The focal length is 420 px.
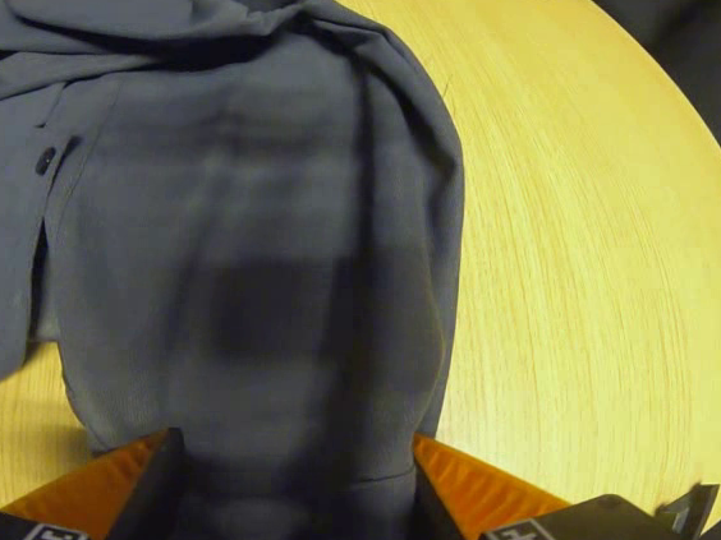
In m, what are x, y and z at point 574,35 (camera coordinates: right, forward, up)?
(0.234, 0.306, 0.260)

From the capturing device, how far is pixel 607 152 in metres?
0.227

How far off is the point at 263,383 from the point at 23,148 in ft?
0.566

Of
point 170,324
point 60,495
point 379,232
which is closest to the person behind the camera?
point 60,495

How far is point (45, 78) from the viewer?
0.172 metres

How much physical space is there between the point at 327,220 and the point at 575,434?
154mm

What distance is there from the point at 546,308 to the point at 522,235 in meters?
0.041

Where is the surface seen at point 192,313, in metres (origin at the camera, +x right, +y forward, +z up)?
(-0.060, 0.138, -0.018)

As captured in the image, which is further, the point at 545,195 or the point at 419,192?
the point at 545,195

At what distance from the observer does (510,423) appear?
150 mm

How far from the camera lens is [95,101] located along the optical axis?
0.574ft

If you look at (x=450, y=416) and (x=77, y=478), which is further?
(x=450, y=416)

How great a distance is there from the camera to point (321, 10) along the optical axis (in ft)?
0.662

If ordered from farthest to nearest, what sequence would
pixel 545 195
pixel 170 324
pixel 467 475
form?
pixel 545 195, pixel 170 324, pixel 467 475

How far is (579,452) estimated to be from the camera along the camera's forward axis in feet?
0.487

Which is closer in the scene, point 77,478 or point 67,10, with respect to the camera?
point 77,478

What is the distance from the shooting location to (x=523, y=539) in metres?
0.067

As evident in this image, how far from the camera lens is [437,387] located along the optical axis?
148 mm

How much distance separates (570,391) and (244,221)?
0.164m

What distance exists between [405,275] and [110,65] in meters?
0.217

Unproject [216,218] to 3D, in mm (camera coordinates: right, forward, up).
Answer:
(-56, 154, 23)

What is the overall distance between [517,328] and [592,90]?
0.242 m

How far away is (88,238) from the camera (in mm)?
133
